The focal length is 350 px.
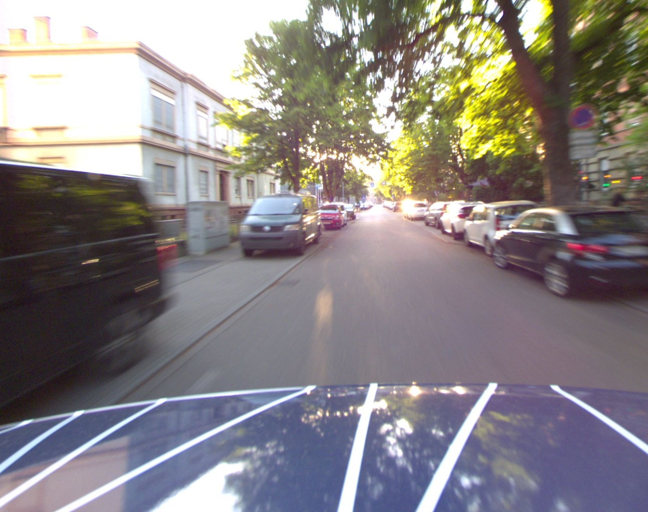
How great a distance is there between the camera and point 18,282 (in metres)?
2.85

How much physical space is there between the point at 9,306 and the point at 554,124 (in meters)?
10.2

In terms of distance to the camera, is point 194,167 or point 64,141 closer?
point 64,141

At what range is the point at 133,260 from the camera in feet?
13.1

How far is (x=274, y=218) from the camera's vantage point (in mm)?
11173

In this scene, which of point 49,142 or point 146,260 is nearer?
point 146,260

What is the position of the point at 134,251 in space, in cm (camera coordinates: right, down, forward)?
(-192, -8, 401)

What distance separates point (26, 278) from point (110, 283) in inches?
29.7

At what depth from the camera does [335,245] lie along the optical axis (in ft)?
46.9

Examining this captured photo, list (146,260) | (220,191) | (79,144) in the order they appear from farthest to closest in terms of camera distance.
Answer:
(220,191) > (79,144) > (146,260)

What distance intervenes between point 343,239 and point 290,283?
8.79 meters

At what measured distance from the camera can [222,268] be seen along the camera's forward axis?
34.1 feet

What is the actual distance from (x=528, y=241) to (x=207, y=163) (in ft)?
76.2

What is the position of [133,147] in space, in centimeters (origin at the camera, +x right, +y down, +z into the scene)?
(-945, -560, 1886)

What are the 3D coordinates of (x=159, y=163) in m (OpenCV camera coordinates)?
(-8.88, -5.25, 20.52)

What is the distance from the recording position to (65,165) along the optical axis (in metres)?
19.5

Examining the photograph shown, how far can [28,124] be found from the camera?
19531 mm

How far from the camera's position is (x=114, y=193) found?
12.6 feet

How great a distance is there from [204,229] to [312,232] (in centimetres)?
345

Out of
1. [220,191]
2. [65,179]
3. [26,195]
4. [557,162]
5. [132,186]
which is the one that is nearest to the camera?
[26,195]

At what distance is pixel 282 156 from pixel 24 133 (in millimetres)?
13474

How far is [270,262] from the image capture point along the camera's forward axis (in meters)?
10.8

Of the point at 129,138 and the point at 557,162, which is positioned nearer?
the point at 557,162
